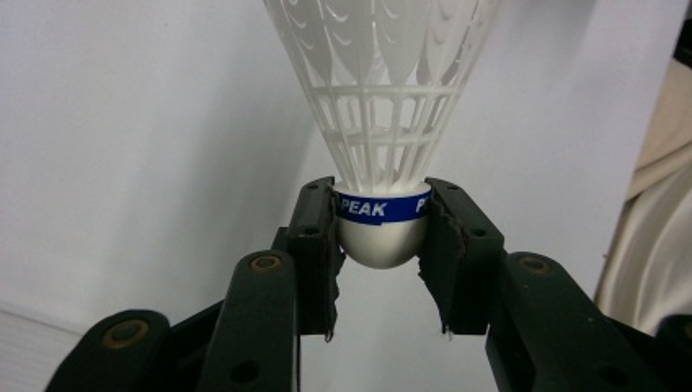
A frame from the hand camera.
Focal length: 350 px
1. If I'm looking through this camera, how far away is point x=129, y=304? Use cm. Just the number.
21.9
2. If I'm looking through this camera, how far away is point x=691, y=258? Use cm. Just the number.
26.6
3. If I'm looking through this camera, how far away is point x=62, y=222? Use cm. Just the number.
21.9
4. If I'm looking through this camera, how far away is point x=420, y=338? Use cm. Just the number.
22.5
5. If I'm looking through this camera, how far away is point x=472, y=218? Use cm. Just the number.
8.2
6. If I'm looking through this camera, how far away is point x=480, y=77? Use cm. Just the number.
22.8
